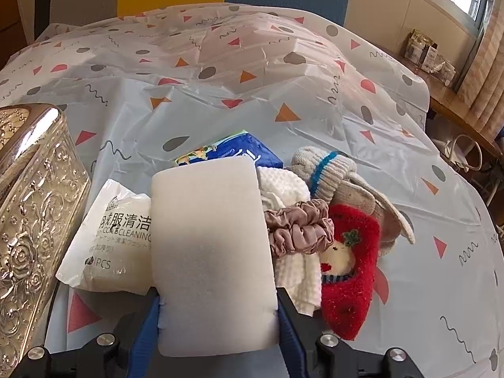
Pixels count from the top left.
Left/right direction to push the white sponge block near 212,251 to the wipes packet near 113,243: left.
Answer: to be horizontally centred in the photo, the beige knitted sock near 334,175 moves left.
Sliding the beige knitted sock near 334,175 over to the red sock near 349,271 would move it in the image in this vertical direction: down.
Considering only the image's vertical axis, the way the blue packet near 233,149 lies from the pink scrunchie is up.
Vertical direction of the wipes packet near 113,243 from the blue packet near 233,149 in the frame: down
The side of the image the red sock near 349,271 must move toward to reach the blue packet near 233,149 is the left.
